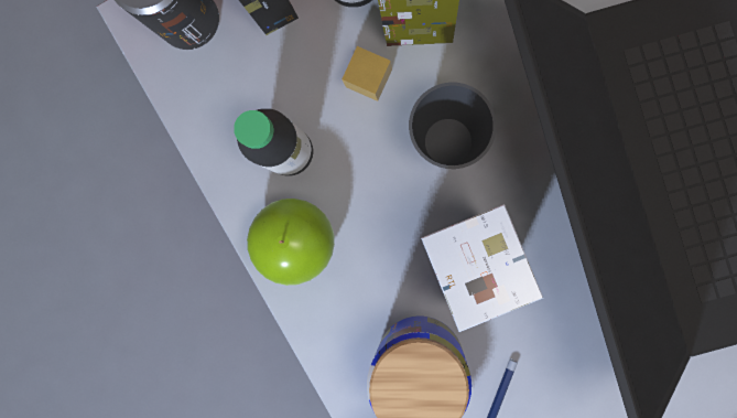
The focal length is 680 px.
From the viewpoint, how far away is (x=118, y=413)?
1569 millimetres

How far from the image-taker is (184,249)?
157.2 cm

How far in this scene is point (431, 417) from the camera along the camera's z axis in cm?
54.6

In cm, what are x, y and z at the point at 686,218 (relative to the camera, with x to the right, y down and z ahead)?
(31.7, 1.0, 66.1)

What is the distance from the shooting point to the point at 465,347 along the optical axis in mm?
687

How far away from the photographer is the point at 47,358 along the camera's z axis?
1.587 meters

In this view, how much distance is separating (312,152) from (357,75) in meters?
0.093

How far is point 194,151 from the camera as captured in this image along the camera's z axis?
2.356ft

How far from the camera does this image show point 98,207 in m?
1.592

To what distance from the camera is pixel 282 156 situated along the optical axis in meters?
0.599

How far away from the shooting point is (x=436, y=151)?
0.693m

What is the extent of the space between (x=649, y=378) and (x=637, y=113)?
279 mm

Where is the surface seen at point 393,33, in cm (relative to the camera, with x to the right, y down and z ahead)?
(2.5, -17.2, 66.2)

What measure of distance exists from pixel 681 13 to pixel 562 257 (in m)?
0.276

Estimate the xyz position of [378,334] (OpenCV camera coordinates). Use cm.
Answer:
(1.0, 12.8, 69.5)

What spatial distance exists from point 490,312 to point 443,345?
8.9cm
